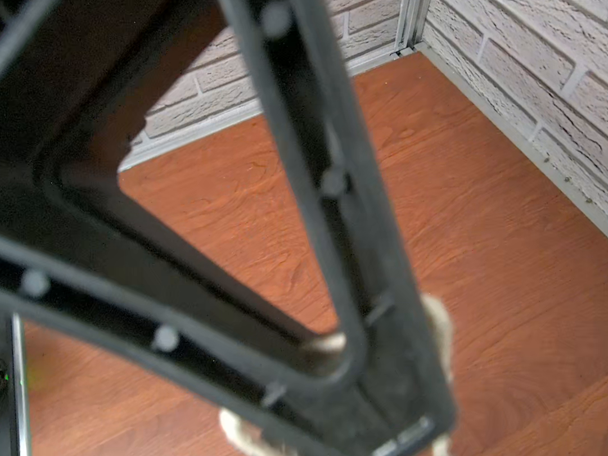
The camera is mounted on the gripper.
What's the camera's distance to the spot at (x=591, y=438)?
38.3 centimetres.
what is distance between the spot at (x=591, y=438) and the spot at (x=595, y=268)
18.6 centimetres.
I need the depth offset of the spot at (x=494, y=39) relative to the spot at (x=535, y=432), please.
20.6 centimetres.
What's the camera's distance to the spot at (x=593, y=372)?
41.4 centimetres.
